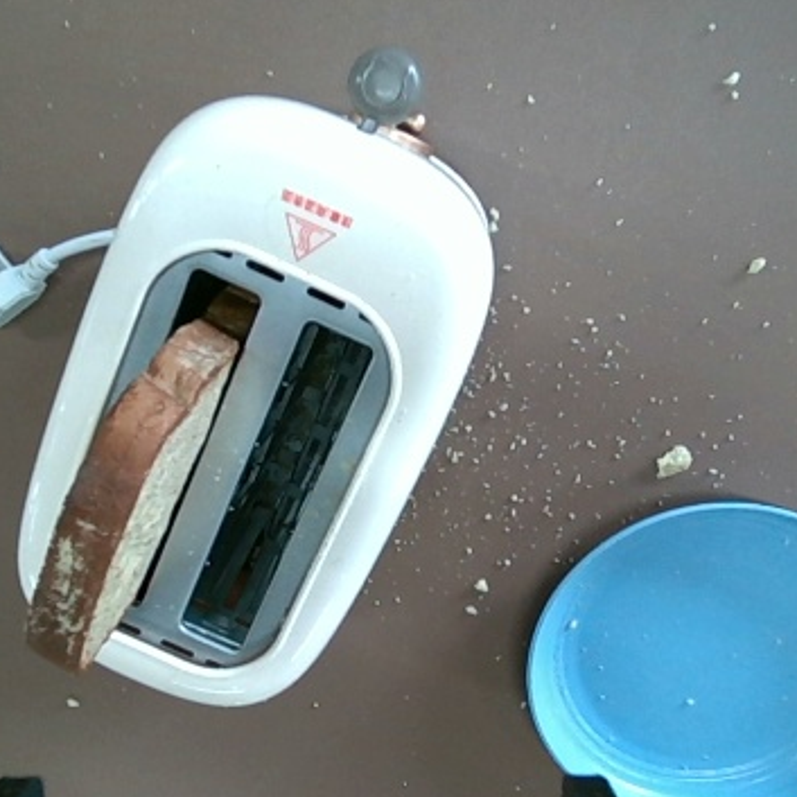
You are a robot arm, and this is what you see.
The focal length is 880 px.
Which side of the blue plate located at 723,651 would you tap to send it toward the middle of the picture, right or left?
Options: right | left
right
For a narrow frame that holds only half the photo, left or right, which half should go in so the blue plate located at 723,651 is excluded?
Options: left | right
left
